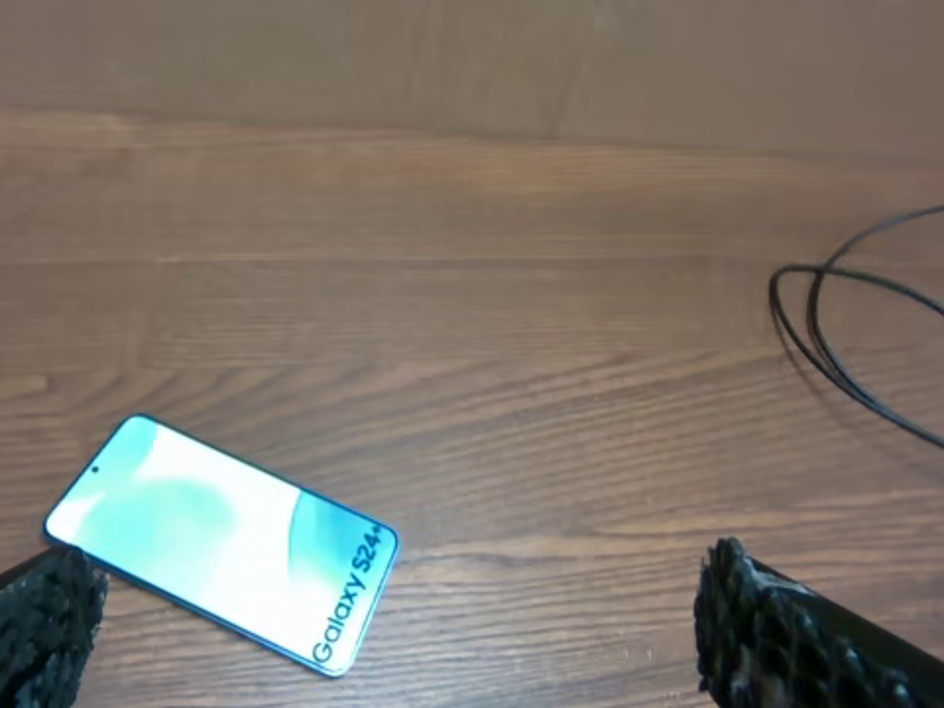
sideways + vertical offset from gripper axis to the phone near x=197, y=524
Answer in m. Left 0.100 meters and down 0.136 meters
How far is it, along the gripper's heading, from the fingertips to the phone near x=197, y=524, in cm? 16.9 centimeters
